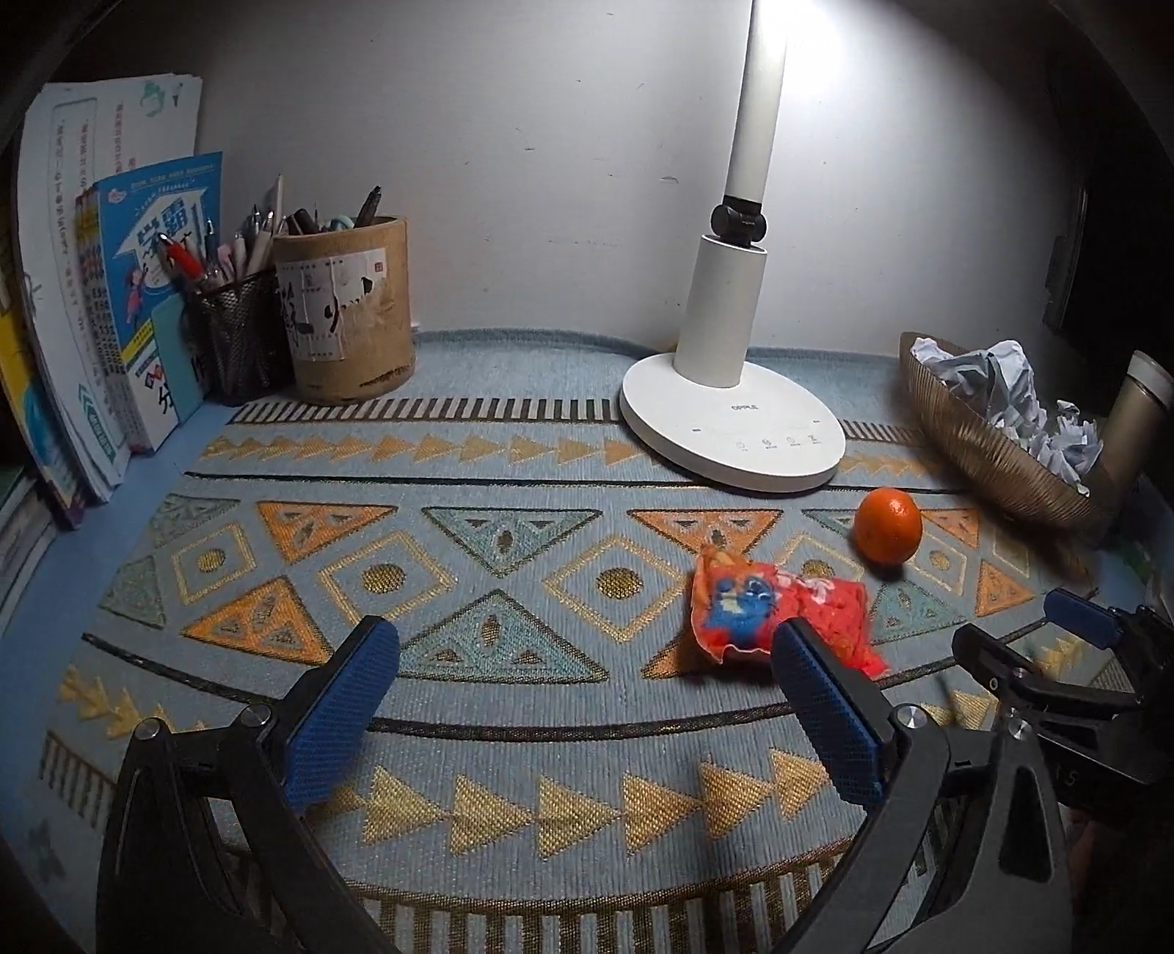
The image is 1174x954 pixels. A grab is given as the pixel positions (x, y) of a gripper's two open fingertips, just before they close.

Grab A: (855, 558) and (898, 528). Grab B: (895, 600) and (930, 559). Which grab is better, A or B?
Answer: A

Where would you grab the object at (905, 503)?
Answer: [[836, 493], [922, 597]]

